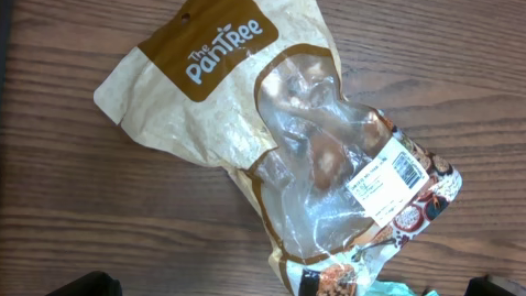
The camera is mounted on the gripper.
Prompt: Let me check the distance from the snack bag at (x=222, y=95) to the white barcode label at (x=391, y=178).
(A) 0.215 m (B) 0.391 m (C) 0.119 m (D) 0.065 m
Response: C

Prompt: Quick check: width of the white barcode label at (x=391, y=178)?
(A) 0.047 m (B) 0.095 m
Response: A

Prompt: Camera-to-snack bag at (x=222, y=95) range?
(A) 0.284 m (B) 0.199 m (C) 0.140 m
Response: B

Prompt: Estimate how far from the lens the white barcode label at (x=391, y=178) is.
(A) 0.140 m (B) 0.233 m
Response: B

